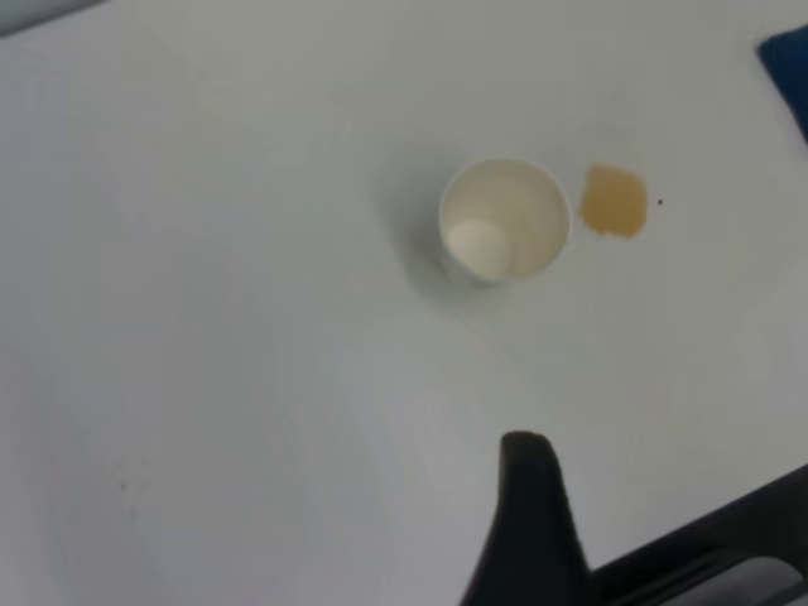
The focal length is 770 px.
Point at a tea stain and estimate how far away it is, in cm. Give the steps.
Location: (615, 196)
Edges: (608, 233), (622, 170)
Apparent span = √((622 - 608)² + (233 - 170)²) = 65 px
Physical span ≈ 5.6 cm
Depth = focal length · physical span / apparent span = 770 · 5.6 / 65 = 66.3 cm
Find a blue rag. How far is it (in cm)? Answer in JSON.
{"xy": [784, 53], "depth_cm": 68.6}
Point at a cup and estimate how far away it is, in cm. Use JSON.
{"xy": [506, 211], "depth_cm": 61.1}
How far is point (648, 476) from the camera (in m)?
0.613
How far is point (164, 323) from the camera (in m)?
0.601
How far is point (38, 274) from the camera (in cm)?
59.9
